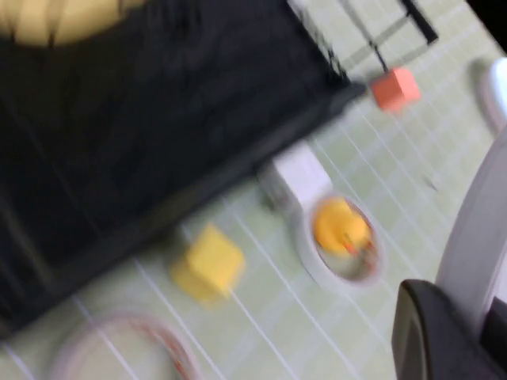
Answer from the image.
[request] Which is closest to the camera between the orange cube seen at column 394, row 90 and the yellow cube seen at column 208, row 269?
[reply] yellow cube
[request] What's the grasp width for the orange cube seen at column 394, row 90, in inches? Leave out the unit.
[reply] 2
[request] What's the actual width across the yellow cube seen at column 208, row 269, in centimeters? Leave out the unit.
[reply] 5
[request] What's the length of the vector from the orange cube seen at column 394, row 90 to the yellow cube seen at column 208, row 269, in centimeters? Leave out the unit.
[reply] 37
